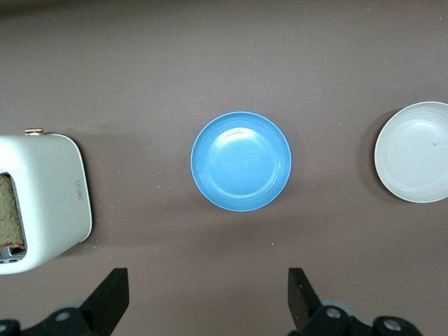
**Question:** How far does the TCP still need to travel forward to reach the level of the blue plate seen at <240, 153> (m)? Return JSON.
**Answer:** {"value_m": 0.394}

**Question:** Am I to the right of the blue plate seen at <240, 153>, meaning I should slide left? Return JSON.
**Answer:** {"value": false}

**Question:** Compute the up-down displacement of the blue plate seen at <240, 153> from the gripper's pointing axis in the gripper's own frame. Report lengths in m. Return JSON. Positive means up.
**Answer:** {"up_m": 0.063}

